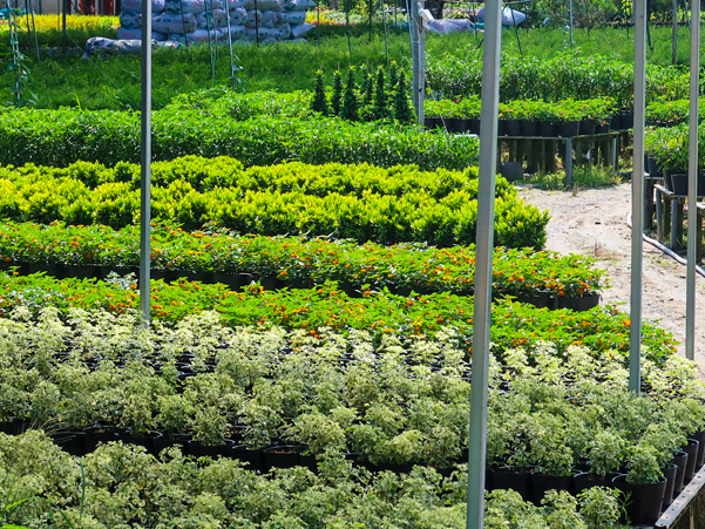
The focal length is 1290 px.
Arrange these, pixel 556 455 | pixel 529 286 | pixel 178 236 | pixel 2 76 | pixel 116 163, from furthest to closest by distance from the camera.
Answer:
pixel 2 76 > pixel 116 163 > pixel 178 236 > pixel 529 286 > pixel 556 455

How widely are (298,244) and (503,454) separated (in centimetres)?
484

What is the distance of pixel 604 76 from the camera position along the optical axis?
2309cm

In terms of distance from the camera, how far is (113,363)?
644 cm

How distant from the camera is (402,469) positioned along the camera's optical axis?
5.15 m

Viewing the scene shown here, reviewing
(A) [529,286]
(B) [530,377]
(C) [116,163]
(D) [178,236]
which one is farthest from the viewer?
(C) [116,163]

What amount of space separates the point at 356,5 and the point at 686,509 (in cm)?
4018

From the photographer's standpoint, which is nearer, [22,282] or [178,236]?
[22,282]

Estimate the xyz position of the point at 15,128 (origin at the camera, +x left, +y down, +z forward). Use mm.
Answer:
(4124, -1676, 16353)

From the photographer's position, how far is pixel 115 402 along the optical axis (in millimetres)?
5689

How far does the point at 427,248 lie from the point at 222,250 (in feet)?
5.22

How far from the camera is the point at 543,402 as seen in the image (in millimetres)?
5534

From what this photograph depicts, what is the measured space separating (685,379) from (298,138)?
9.94 m

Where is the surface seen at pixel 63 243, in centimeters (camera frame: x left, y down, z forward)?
(218, -16, 1007)

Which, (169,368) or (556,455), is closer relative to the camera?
(556,455)

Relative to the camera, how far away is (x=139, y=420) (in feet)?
18.4

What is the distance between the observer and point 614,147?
19.8 m

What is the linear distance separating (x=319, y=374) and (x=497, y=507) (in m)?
1.88

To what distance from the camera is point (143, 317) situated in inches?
288

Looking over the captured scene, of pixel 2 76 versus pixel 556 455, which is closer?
pixel 556 455

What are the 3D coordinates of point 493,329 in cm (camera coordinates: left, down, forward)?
(-75, 34, 680)

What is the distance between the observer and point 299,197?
11.8m

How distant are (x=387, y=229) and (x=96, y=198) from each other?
9.46 feet
